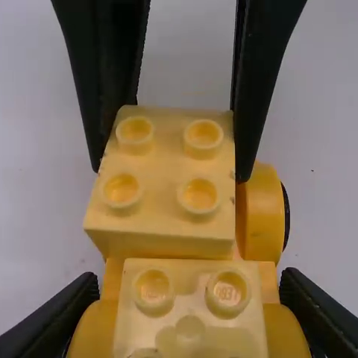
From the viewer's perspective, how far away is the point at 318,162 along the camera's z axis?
13.2cm

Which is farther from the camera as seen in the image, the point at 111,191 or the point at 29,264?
the point at 29,264

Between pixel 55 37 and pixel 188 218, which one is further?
pixel 55 37

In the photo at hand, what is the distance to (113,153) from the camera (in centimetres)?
7.4

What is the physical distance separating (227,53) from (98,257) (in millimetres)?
140

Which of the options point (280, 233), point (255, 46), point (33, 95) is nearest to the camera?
point (255, 46)

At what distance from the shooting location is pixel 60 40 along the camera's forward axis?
0.190m

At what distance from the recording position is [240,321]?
2.41 inches

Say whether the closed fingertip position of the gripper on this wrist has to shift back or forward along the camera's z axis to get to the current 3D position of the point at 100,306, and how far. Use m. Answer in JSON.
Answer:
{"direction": "back", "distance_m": 0.020}

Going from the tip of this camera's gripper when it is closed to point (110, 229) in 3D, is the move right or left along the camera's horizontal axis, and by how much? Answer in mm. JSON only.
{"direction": "left", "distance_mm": 18}

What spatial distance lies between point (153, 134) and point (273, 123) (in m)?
0.092

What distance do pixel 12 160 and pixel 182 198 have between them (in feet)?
0.352

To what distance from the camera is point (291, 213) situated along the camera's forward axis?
0.388 feet

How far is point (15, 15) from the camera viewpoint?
20.8cm

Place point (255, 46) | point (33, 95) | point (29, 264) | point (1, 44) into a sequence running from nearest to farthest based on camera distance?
point (255, 46), point (29, 264), point (33, 95), point (1, 44)

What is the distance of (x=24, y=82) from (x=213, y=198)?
151mm

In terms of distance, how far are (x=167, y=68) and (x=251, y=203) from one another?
115 mm

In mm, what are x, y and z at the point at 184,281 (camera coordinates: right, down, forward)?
(1, 23, 66)

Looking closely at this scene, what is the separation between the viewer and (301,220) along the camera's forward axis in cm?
11.7

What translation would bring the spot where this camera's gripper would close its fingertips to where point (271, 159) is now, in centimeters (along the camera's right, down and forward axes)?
(4.0, -4.5, 3.9)

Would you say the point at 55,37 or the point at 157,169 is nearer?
the point at 157,169

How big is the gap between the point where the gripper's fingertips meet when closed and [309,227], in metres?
0.056

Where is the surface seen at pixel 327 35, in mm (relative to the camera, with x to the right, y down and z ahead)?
(98, -95, 188)

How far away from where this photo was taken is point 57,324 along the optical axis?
0.218 ft

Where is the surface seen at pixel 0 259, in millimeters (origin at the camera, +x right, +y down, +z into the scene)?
(-68, 31, 111)

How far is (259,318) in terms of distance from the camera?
61 mm

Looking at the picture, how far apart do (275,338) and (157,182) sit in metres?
0.045
